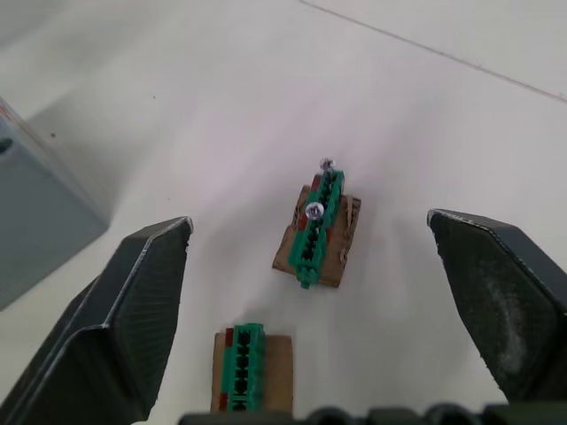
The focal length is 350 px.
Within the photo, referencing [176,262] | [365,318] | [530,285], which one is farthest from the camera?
[365,318]

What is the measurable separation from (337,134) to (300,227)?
0.211ft

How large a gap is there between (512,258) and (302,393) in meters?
0.088

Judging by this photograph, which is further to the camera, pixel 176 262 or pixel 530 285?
pixel 176 262

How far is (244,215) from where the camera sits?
0.520 ft

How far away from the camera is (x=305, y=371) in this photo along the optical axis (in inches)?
4.99

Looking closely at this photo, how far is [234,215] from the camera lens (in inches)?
6.26

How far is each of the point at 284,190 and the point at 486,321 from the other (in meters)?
0.104

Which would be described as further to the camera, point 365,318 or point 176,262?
point 365,318

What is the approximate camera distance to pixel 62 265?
6.09 inches

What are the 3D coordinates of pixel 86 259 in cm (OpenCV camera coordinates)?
(-8.9, 2.2, 15.5)

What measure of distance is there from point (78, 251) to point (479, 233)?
0.158m

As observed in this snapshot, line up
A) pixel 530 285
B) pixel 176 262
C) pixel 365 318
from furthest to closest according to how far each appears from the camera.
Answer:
pixel 365 318, pixel 176 262, pixel 530 285

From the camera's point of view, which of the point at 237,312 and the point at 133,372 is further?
the point at 237,312

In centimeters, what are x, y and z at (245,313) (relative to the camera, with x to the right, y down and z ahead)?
(-1.5, 4.1, 13.8)

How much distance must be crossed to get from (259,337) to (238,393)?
0.061ft

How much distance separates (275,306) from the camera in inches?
5.45

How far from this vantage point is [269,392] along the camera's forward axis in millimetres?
118

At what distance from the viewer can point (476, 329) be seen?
0.256 ft

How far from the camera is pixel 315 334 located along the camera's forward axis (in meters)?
0.132

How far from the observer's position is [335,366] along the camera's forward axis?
4.98 inches

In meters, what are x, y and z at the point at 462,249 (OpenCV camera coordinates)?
(0.044, 0.010, 0.085)

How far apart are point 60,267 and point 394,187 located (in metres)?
0.155
